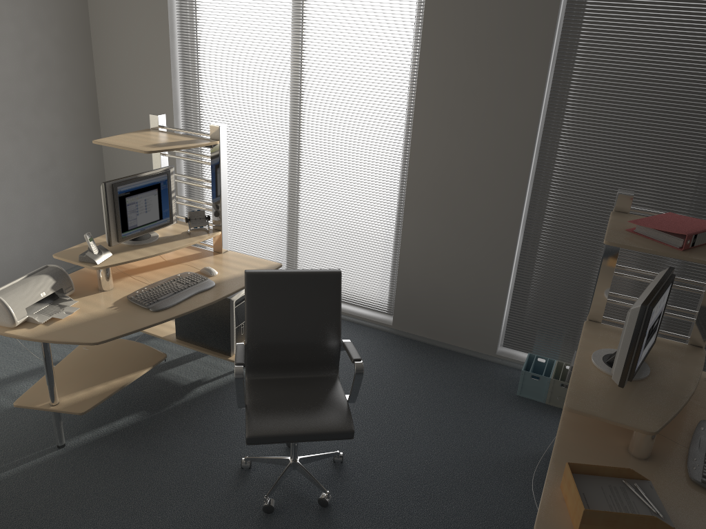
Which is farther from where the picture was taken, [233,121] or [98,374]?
[233,121]

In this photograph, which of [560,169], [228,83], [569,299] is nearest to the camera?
[560,169]

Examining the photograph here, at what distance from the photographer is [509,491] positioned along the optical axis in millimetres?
3205

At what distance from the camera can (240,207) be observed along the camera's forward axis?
4.97 metres

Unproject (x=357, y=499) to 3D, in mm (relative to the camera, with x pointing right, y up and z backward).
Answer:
(23, -1186, -3089)

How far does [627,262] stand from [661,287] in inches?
54.9

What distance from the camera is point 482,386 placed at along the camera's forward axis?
161 inches

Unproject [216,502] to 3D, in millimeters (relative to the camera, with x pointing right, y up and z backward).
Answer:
(-670, -1173, -3010)

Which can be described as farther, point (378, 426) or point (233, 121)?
point (233, 121)

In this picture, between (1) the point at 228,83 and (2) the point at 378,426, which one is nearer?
(2) the point at 378,426

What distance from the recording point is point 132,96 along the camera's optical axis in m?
4.98

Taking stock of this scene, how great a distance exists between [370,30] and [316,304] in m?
2.11

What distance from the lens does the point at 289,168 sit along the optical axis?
4.65m

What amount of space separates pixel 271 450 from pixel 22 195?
2918 mm

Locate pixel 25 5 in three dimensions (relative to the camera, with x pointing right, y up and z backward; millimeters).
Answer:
(-2347, 1853, -4377)

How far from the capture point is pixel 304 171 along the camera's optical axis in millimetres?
4601

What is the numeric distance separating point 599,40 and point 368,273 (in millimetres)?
2204

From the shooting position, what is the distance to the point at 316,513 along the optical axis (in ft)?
9.79

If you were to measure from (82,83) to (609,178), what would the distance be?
4.07m

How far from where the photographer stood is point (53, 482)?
3061mm

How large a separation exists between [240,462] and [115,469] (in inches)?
25.1

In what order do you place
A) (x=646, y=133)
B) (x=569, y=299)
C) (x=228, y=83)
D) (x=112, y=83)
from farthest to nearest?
(x=112, y=83) → (x=228, y=83) → (x=569, y=299) → (x=646, y=133)

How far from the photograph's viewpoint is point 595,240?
12.7 feet
